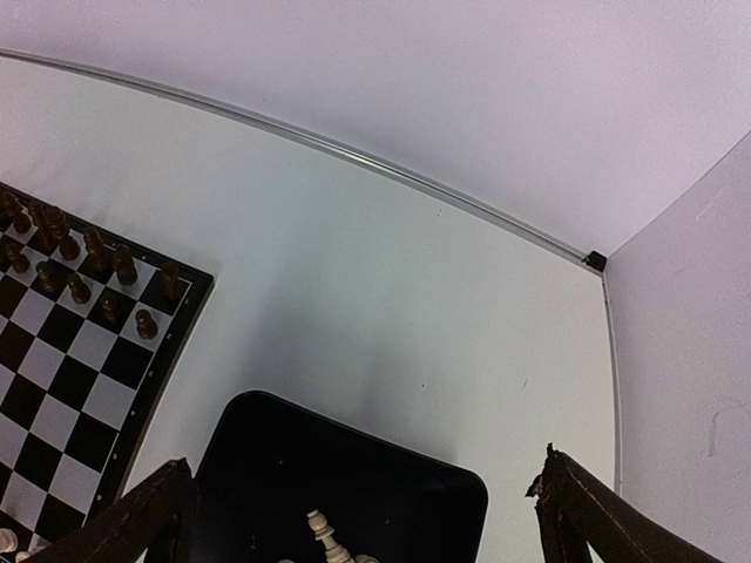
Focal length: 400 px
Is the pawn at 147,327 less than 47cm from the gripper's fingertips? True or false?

True

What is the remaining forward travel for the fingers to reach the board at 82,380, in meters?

0.118

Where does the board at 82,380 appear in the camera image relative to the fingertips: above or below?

Above

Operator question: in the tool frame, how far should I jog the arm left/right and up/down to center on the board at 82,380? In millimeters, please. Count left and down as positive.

(199, 77)

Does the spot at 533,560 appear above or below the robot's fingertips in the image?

Below

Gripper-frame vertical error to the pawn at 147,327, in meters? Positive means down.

0.054

